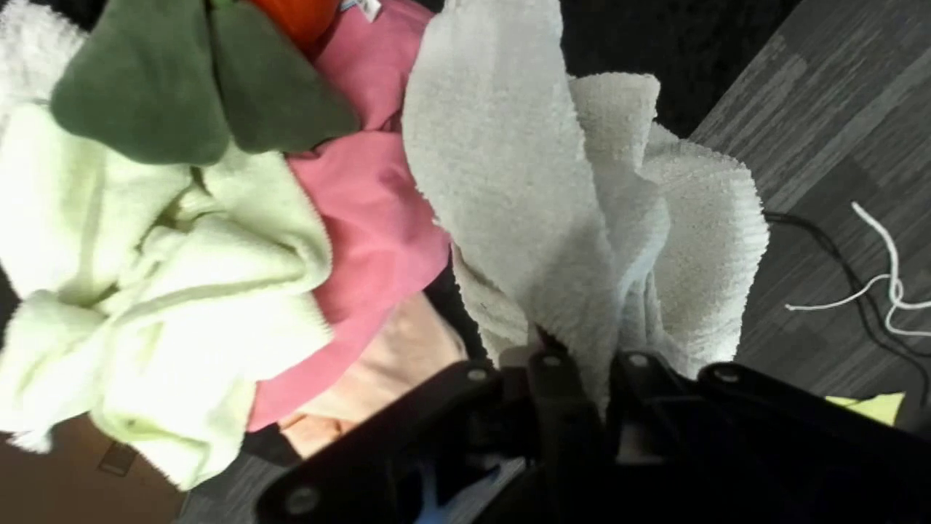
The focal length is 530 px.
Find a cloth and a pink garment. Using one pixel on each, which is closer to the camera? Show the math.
Cloth: pixel (415, 346), depth ≈ 36.4 cm
Pink garment: pixel (353, 175), depth ≈ 26.8 cm
Comparison: 26.8 < 36.4
Closer to the camera: pink garment
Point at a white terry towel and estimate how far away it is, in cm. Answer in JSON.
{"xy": [599, 215], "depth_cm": 14.4}
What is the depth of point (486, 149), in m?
0.154
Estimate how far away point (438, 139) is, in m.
0.158
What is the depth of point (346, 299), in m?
0.295
